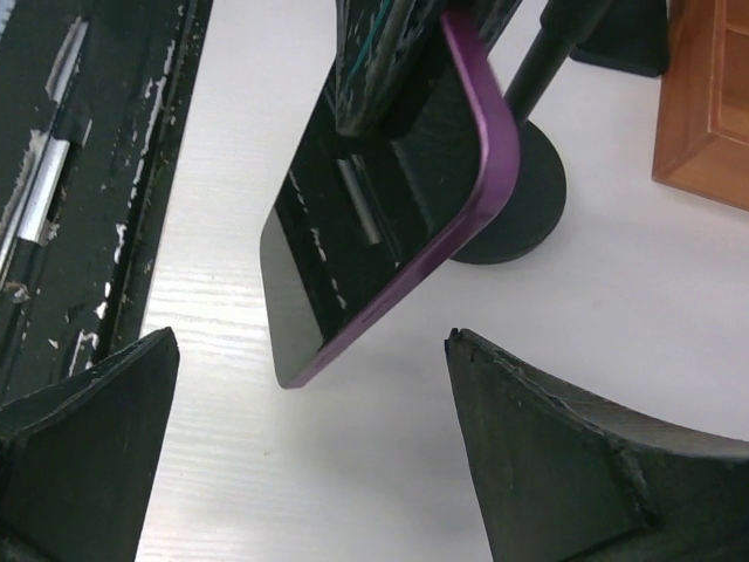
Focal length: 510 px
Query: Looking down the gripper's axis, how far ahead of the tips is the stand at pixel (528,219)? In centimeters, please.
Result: 13.3 cm
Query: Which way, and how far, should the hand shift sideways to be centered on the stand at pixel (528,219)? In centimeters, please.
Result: 12.5 cm right
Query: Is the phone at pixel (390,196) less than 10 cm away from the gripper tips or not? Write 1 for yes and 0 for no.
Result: 1
